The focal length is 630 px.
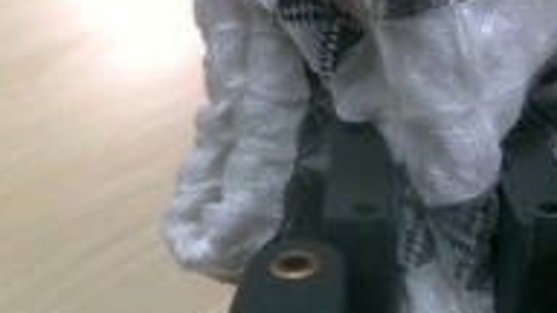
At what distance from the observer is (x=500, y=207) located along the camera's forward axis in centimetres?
8.4

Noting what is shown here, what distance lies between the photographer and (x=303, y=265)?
7.2 centimetres

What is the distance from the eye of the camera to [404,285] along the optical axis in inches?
3.46

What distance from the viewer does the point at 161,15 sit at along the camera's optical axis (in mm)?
384

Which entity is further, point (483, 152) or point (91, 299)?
point (91, 299)

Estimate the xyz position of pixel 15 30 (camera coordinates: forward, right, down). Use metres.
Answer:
(0.370, -0.143, -0.071)

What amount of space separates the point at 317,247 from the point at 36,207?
0.801 ft

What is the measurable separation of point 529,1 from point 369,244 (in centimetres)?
4.0

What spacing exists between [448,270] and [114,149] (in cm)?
25.0

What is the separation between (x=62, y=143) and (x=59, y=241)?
0.056 metres

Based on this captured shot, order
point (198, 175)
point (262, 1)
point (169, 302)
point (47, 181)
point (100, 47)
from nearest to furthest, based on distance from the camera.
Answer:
point (262, 1) < point (198, 175) < point (169, 302) < point (47, 181) < point (100, 47)

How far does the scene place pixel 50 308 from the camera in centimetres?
26.1

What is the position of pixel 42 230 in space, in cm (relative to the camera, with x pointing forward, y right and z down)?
(28.5, -9.8, 3.1)

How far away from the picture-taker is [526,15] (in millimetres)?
82

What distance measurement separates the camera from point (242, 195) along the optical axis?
0.112 meters

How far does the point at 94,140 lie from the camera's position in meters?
0.319

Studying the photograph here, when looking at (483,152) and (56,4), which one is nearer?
(483,152)
